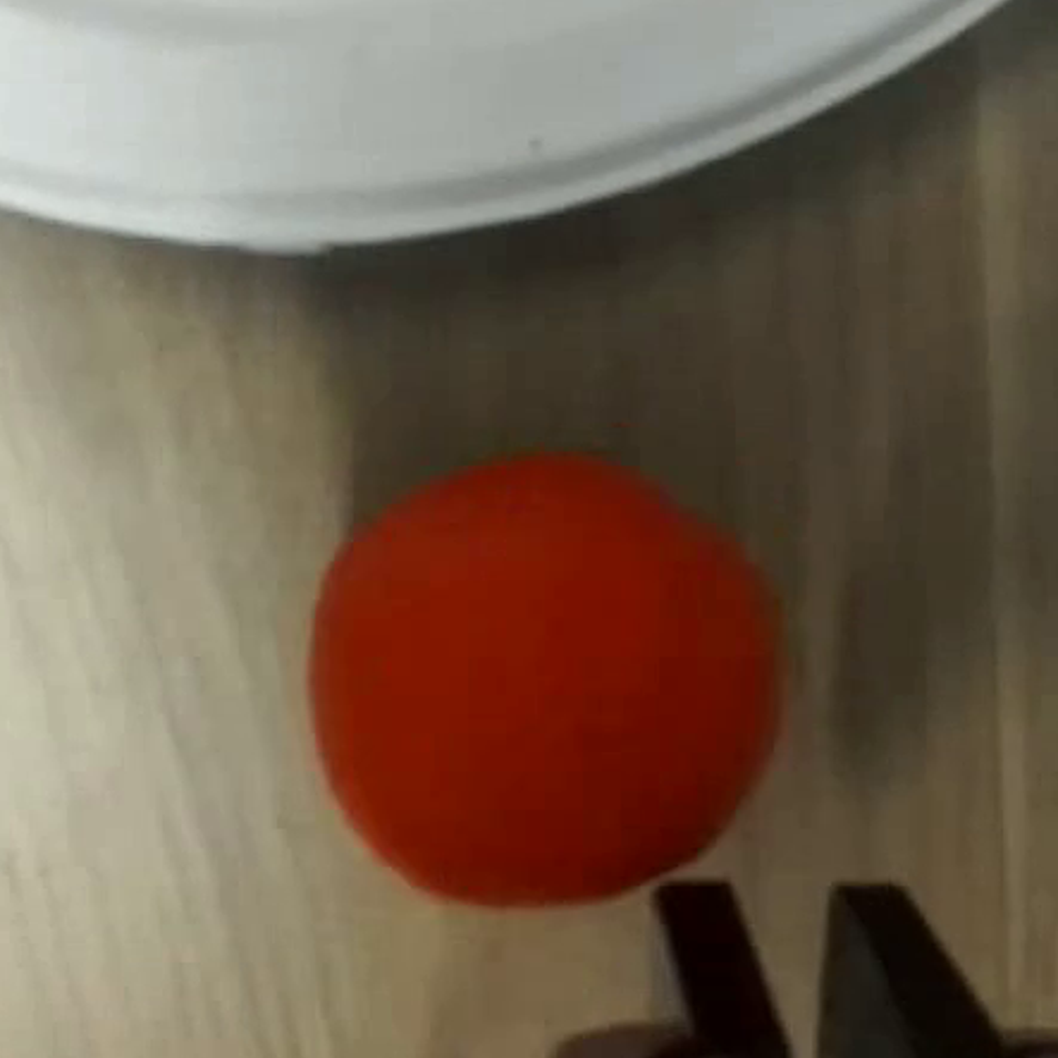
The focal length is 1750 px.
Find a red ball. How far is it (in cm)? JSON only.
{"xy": [543, 679], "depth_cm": 14.5}
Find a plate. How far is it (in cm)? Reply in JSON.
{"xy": [275, 130], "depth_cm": 15.0}
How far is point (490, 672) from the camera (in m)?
0.145
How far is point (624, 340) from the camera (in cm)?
18.0
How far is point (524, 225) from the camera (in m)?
0.174
